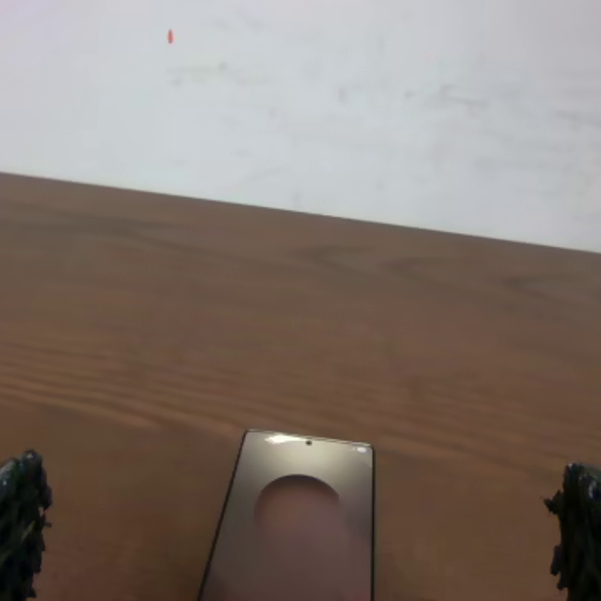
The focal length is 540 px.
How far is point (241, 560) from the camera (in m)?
0.26
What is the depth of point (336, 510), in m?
0.29
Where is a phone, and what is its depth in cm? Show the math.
Location: (296, 531)
Endpoints: (220, 515), (372, 517)
Apparent span = √((372 - 220)² + (517 - 515)²) = 152 px
Real span ≈ 7.9 cm
Depth = focal length · real span / apparent span = 540 · 7.9 / 152 = 28.1 cm
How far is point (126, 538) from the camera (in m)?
0.26
